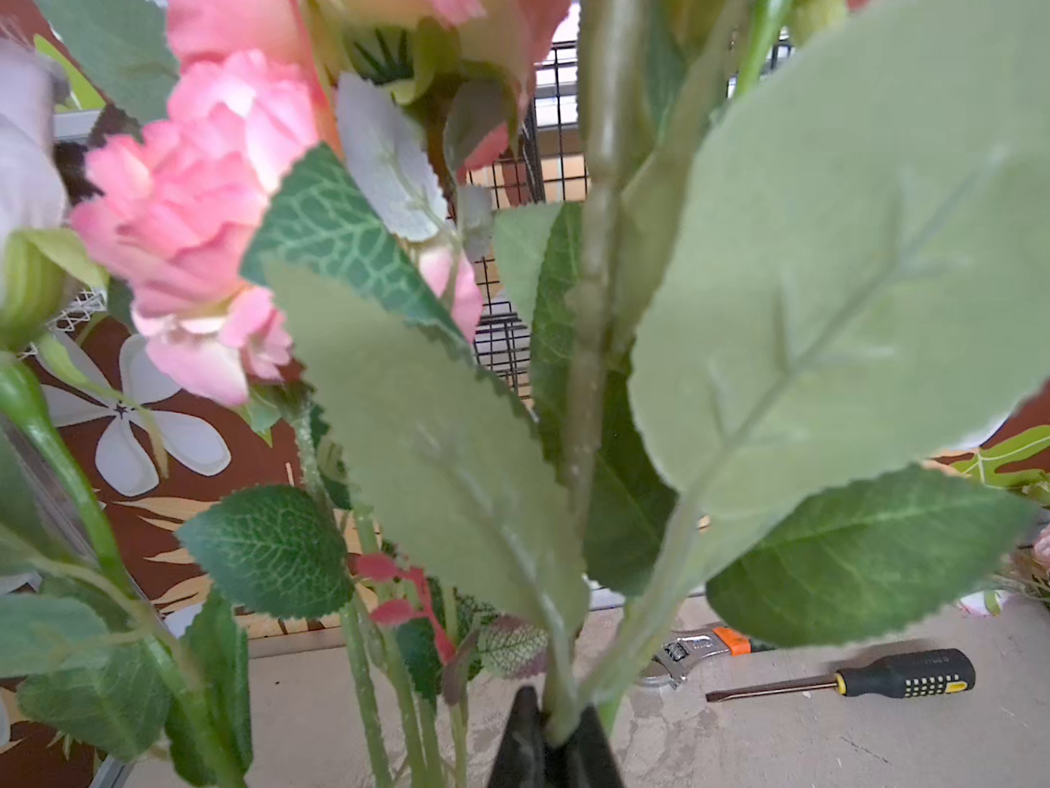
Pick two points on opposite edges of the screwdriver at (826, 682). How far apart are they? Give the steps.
True size ≈ 19.1 cm
Opposite edges: (706, 694), (974, 668)
Apparent size = √((974 - 706)² + (694 - 668)²) = 269 px
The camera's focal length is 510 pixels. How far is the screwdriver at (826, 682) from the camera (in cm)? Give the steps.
Distance from the camera = focal length × true size / apparent size = 510 × 19.1 / 269 = 36.2 cm
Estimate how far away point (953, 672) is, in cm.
36.8
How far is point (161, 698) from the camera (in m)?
0.127
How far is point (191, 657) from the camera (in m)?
0.126
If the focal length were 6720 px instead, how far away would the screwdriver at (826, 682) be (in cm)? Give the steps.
Distance from the camera = focal length × true size / apparent size = 6720 × 19.1 / 269 = 477.1 cm
